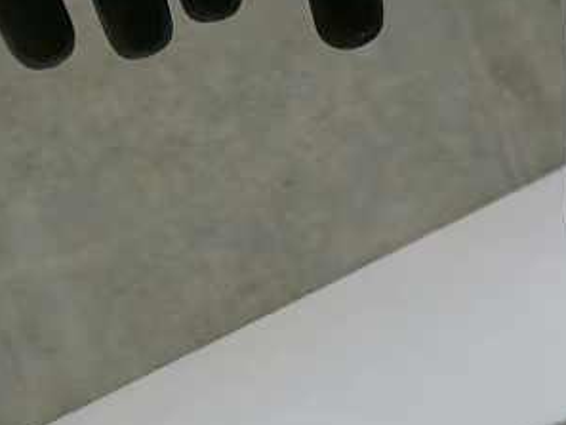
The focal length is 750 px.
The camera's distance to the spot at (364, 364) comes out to 50.4 cm.
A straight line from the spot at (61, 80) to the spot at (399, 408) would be 37.8 cm long.
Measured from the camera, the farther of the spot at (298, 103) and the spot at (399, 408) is the spot at (298, 103).
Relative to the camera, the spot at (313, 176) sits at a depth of 66.9 cm.
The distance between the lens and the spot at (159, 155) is 63.9 cm.
